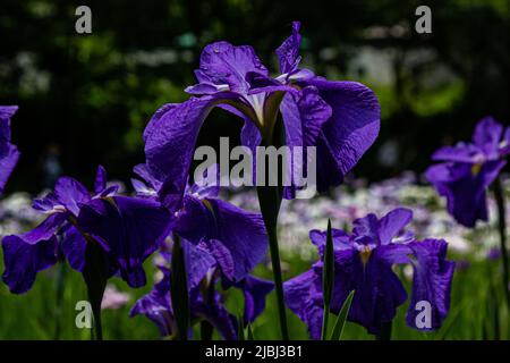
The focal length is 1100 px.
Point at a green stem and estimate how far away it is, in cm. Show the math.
Pixel: (270, 224)
Opposite edges: (268, 186), (285, 339)
Size in the image = √((285 − 268)² + (339 − 186)²) = 154 px
Actual size ≈ 10.1 cm
Distance = focal length × actual size / size in the image = 1100 × 10.1 / 154 = 72.1 cm
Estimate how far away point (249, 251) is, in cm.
79.1
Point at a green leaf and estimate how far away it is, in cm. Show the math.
Pixel: (328, 279)
Opposite edges: (324, 339), (330, 220)
Size in the image = √((330 − 324)² + (339 − 220)²) = 119 px
Actual size ≈ 8.0 cm
Distance = focal length × actual size / size in the image = 1100 × 8.0 / 119 = 73.9 cm
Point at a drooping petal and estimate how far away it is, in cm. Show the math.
Pixel: (176, 144)
Opposite edges: (160, 197), (192, 98)
Size in the image = √((192 − 160)² + (197 − 98)²) = 104 px
Actual size ≈ 6.9 cm
Distance = focal length × actual size / size in the image = 1100 × 6.9 / 104 = 73.0 cm
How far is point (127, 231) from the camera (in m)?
0.762
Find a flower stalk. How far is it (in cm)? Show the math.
Pixel: (179, 289)
Opposite edges: (176, 234), (183, 339)
Size in the image = √((183 − 176)² + (339 − 234)²) = 105 px
Actual size ≈ 7.4 cm
Distance = focal length × actual size / size in the image = 1100 × 7.4 / 105 = 77.5 cm
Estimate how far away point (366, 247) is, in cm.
83.1
